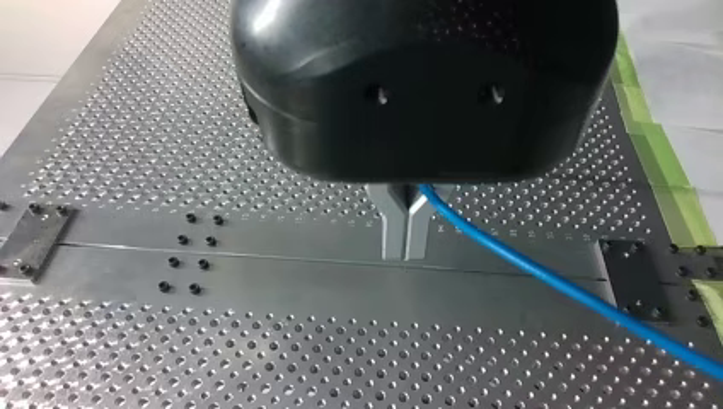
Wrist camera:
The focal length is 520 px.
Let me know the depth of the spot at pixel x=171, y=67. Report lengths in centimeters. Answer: 76.2 cm
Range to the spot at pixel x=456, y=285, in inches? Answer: 20.7 in
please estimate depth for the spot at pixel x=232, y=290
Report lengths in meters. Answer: 0.515 m
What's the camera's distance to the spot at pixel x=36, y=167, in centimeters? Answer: 62.0 cm
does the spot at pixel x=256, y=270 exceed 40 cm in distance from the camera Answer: yes
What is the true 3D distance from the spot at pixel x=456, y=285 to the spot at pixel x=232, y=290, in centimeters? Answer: 22.4 cm
